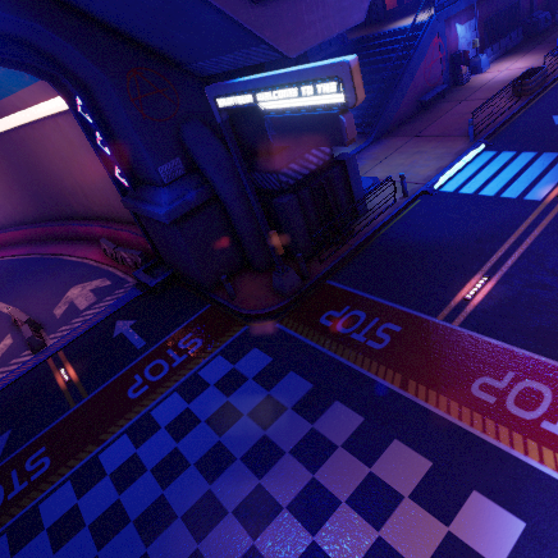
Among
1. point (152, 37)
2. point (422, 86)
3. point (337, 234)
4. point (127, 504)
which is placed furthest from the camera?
point (422, 86)

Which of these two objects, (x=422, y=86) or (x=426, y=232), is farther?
(x=422, y=86)

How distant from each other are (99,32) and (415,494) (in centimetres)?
1496

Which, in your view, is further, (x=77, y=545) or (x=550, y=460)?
(x=77, y=545)

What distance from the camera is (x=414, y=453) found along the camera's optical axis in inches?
353

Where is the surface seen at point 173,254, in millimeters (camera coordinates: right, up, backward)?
(-4522, 1067, -17425)

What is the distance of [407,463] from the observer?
883cm

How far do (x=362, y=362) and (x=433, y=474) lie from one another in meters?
3.51

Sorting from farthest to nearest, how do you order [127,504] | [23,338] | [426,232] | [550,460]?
1. [23,338]
2. [426,232]
3. [127,504]
4. [550,460]

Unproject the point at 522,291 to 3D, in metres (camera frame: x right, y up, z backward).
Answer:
(6.87, -0.34, -11.67)

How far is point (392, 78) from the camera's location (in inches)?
956

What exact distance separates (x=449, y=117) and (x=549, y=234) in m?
13.1

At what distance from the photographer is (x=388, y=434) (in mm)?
9507

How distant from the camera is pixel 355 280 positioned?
47.7 ft

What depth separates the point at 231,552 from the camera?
8526 millimetres

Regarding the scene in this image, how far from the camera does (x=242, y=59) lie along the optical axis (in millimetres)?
12049

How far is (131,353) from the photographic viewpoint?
50.6 feet

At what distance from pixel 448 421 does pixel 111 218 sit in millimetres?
21570

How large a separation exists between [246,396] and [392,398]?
4.11 meters

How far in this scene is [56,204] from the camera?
90.5 ft

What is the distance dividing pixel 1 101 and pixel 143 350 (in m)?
17.0

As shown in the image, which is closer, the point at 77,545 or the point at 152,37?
the point at 77,545

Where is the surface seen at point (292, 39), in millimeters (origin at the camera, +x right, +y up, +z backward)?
(349, 6354, -10831)
